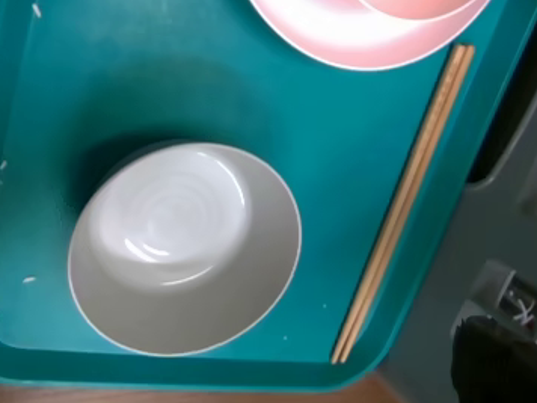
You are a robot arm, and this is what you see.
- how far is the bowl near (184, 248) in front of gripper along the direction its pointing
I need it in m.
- 0.171 meters
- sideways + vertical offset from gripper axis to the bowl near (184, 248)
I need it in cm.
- 2.2 centimeters left, 10.4 centimeters down
